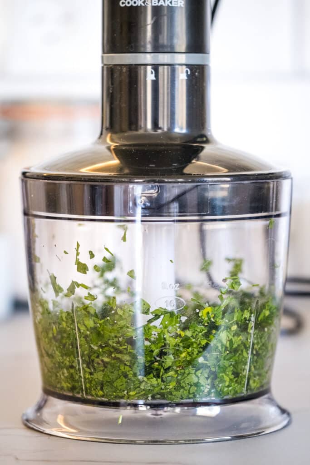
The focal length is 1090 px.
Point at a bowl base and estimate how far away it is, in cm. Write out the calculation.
Position in the image: (156, 421)
Opposite edges: (24, 421), (290, 419)
Apparent span = √((290 - 24)² + (421 - 419)²) = 266 px
Physical span ≈ 12.9 cm
Depth = focal length × physical span / apparent span = 1090 × 12.9 / 266 = 52.9 cm
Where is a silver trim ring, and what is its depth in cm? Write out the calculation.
Position in the image: (155, 59)
Opposite edges: (102, 59), (209, 59)
Apparent span = 209 - 102 = 107 px
Physical span ≈ 5.2 cm
Depth = focal length × physical span / apparent span = 1090 × 5.2 / 107 = 53.0 cm
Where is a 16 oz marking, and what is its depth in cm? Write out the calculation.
Position in the image: (171, 303)
Opposite edges: (155, 302), (185, 304)
Apparent span = √((185 - 155)² + (304 - 302)²) = 30 px
Physical span ≈ 1.4 cm
Depth = focal length × physical span / apparent span = 1090 × 1.4 / 30 = 50.9 cm
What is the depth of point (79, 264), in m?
0.524
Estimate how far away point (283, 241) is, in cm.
55.1
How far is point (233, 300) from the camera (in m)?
0.523
